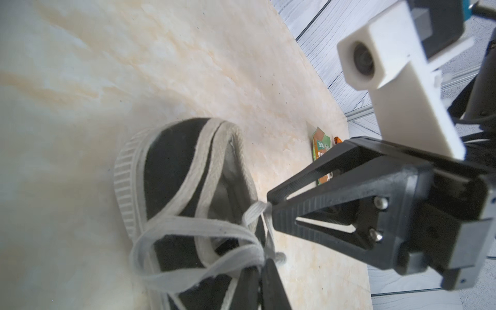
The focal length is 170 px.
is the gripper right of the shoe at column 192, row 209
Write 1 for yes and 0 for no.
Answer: 1
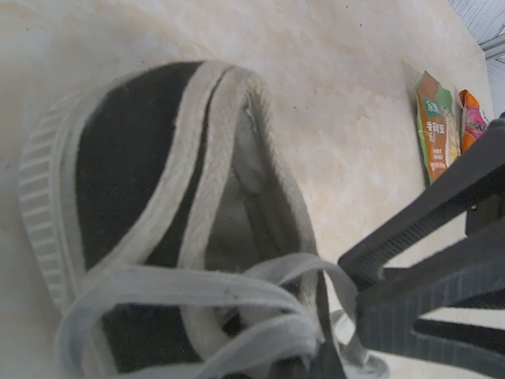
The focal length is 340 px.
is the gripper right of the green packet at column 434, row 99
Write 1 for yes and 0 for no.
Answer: 0
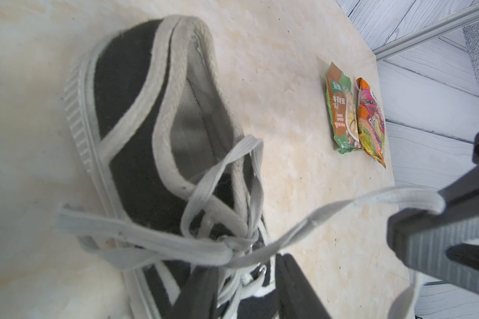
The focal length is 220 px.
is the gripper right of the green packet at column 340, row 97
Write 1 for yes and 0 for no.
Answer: 0
